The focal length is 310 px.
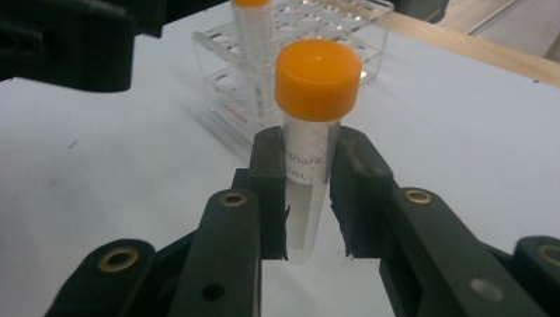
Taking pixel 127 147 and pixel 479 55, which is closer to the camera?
pixel 127 147

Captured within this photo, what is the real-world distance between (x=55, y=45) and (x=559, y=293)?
0.122 meters

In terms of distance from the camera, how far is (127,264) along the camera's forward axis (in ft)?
0.189

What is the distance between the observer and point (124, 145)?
25.9cm

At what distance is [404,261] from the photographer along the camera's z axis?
7.0 cm

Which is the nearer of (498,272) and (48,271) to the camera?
(498,272)

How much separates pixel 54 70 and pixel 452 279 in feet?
0.350

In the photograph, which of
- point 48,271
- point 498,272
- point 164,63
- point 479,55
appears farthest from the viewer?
point 479,55

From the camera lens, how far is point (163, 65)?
0.346 metres

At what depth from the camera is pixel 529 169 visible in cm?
22.6

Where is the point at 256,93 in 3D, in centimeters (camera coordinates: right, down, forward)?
(-1.6, -4.4, 20.7)

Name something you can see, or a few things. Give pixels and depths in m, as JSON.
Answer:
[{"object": "orange cap", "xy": [316, 82], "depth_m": 0.059}]

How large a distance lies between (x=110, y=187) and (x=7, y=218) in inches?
2.61

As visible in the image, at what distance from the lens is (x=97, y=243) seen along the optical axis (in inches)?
7.82

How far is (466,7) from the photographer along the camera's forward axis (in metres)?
2.029

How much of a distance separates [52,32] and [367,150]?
0.289ft

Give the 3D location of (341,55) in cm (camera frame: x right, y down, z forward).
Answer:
(1.3, -2.2, 6.4)

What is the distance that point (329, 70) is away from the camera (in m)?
0.061
